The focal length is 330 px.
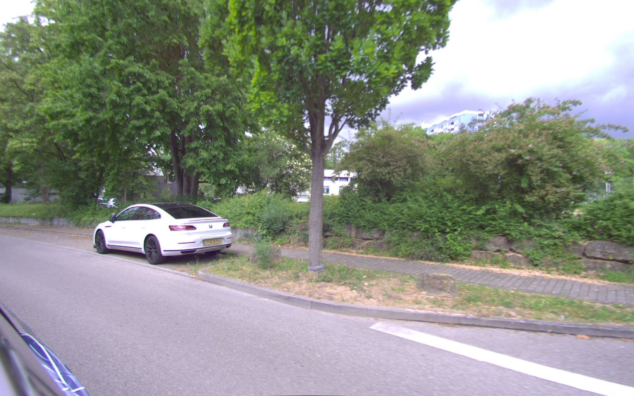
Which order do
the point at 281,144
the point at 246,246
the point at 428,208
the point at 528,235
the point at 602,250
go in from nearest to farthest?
the point at 602,250
the point at 528,235
the point at 428,208
the point at 246,246
the point at 281,144

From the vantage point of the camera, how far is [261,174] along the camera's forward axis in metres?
13.4

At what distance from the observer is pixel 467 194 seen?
24.6 ft

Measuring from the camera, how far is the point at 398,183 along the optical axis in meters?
8.94

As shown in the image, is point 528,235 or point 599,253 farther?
point 528,235

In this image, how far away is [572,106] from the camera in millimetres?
7269

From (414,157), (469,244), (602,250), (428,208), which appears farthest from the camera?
(414,157)

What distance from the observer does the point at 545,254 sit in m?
6.10

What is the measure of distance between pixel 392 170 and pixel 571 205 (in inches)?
146

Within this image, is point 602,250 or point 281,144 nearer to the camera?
point 602,250

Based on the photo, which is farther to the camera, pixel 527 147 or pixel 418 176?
pixel 418 176

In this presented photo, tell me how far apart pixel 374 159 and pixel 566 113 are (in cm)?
408

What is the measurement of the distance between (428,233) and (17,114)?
67.5 feet

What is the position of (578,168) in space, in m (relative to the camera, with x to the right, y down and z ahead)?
(5.02, -0.52, 6.22)

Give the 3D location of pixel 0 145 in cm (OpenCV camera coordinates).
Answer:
(-1719, -275, 1816)

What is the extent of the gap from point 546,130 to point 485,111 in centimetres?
172

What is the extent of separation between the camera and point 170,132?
39.0ft

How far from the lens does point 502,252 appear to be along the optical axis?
664cm

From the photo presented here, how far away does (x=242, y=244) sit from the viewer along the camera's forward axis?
10.4m

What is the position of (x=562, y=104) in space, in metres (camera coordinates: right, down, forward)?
(5.18, -1.86, 6.82)

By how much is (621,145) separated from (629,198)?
3.97 feet

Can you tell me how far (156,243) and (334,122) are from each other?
15.8ft

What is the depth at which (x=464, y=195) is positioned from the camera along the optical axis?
25.3 feet
